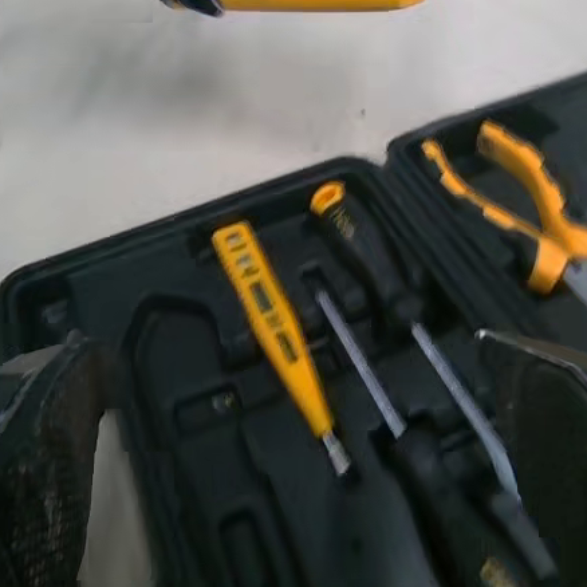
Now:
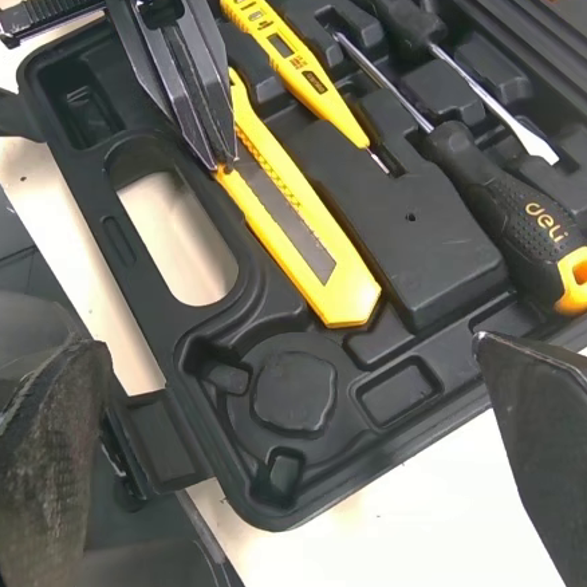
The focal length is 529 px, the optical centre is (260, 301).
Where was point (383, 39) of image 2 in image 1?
[367, 306]
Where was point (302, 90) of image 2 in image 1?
[271, 355]
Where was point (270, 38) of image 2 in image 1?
[251, 288]
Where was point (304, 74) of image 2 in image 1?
[277, 337]
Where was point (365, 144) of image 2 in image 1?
[323, 431]
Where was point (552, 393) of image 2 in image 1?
on the gripper
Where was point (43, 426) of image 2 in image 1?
on the gripper
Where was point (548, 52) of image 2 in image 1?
hidden
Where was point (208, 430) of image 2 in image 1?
out of view
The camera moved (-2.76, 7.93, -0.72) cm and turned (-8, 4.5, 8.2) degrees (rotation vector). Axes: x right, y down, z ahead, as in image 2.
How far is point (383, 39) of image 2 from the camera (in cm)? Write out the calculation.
Match in image 1: (367, 306)
Lens distortion: small
Corrected for the turn = (367, 306) rotated by (8, -4.5, -8.2) degrees = (320, 220)
Disparity in y = 220 - 39 = 181 px
Pixels from centre = 220 - 301 = -81 px
Depth = (focal length × move down - pixels from centre × move ahead) / disparity = (529 × 7.93 - (-81) × (-0.72)) / 181 = (4194.97 - 58.32) / 181 = 4136.65 / 181 = 22.9 cm
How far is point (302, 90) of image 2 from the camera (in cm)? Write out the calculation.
Match in image 1: (271, 355)
Lens distortion: small
Corrected for the turn = (271, 355) rotated by (8, -4.5, -8.2) degrees = (232, 282)
Disparity in y = 282 - 90 = 192 px
Pixels from centre = 282 - 301 = -19 px
Depth = (focal length × move down - pixels from centre × move ahead) / disparity = (529 × 7.93 - (-19) × (-0.72)) / 192 = (4194.97 - 13.68) / 192 = 4181.29 / 192 = 21.8 cm
